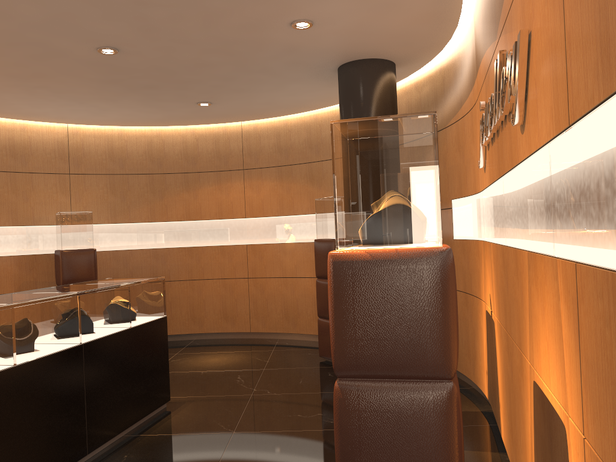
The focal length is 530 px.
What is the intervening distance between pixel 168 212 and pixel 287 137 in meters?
2.18

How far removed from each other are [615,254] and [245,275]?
7160 mm

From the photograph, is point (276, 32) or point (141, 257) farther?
point (141, 257)

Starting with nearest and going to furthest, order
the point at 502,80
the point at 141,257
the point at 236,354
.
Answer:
the point at 502,80 → the point at 236,354 → the point at 141,257

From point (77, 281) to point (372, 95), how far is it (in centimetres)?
452

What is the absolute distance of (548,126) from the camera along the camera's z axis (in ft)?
6.08

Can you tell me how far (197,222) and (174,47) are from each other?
379 cm

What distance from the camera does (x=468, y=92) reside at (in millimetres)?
4768

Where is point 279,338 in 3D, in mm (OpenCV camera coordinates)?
(-433, 1634, 8075)

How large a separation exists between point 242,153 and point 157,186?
4.62 feet

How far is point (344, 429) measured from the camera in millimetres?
2011

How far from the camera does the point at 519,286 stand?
8.65 feet

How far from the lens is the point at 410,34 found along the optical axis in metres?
4.77

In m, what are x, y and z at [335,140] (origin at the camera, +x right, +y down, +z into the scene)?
(0.11, -0.35, 2.05)

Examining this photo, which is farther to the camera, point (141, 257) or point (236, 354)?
point (141, 257)

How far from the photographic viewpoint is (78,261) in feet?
23.1

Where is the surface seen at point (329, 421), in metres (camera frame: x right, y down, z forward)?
(0.18, 1.59, 4.45)

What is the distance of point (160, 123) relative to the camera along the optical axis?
7.96 m

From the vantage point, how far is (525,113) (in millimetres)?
2268

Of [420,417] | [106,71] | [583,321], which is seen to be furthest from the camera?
[106,71]

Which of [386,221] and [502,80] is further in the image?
[502,80]

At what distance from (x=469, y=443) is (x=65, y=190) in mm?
6469

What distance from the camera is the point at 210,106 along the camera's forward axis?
23.2 feet
